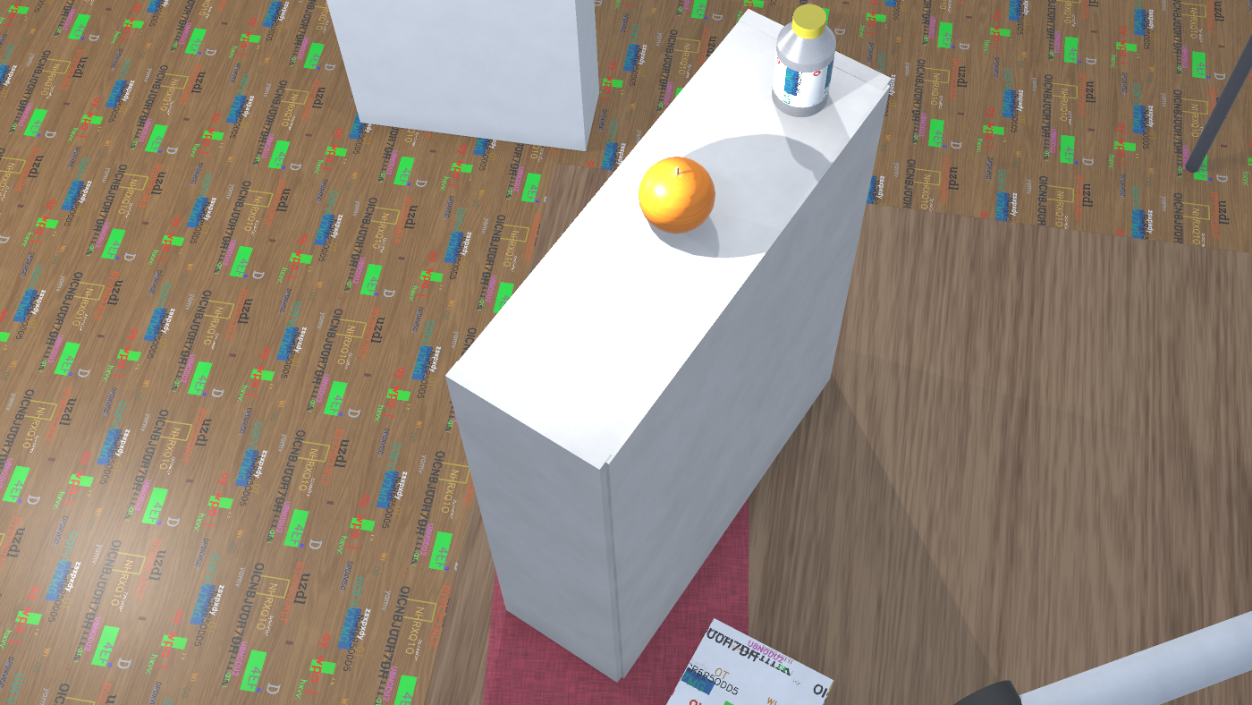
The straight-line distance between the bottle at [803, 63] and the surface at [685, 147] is fourteen centimetres.
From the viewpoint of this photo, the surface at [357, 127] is three hundred nineteen centimetres away.
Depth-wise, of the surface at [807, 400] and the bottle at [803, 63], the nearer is the bottle at [803, 63].
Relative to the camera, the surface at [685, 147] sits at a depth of one hundred forty-three centimetres.
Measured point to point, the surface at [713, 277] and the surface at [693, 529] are forty-four centimetres apart.
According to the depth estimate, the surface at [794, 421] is one hundred ninety-one centimetres from the camera.
